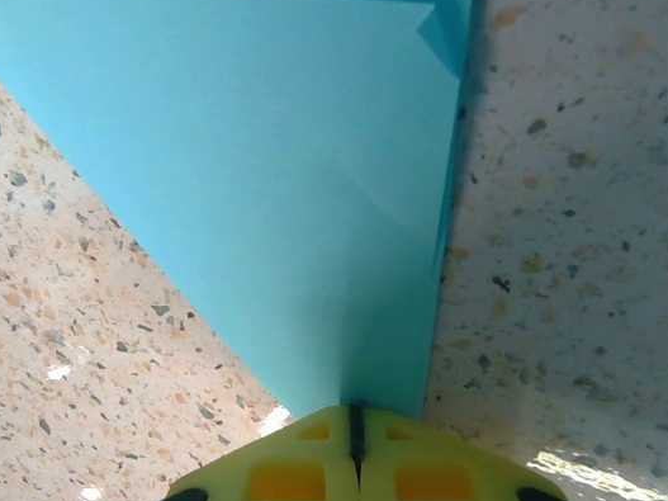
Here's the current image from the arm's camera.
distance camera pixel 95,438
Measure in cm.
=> 12.9 cm
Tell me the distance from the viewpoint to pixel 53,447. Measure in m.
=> 0.139 m
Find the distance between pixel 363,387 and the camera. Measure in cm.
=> 8.8 cm
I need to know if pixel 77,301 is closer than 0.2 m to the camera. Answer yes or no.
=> yes
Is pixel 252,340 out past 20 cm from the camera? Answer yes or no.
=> no
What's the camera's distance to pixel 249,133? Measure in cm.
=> 7.6 cm
